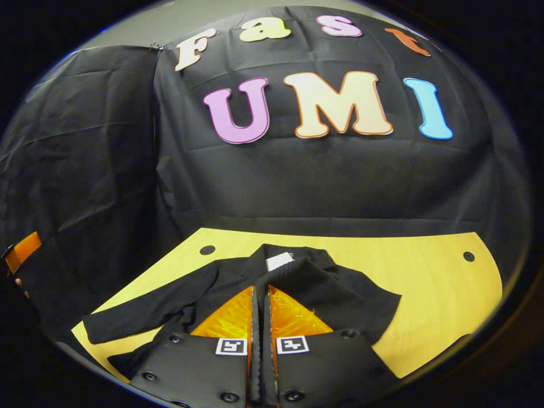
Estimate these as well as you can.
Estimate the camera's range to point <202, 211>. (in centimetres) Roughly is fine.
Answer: Around 91cm
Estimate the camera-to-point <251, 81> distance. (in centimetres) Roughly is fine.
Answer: Around 60cm
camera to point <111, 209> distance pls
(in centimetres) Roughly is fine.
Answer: Around 56cm
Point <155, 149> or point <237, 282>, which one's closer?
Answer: Point <237, 282>
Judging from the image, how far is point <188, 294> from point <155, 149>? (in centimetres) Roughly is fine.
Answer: Around 82cm
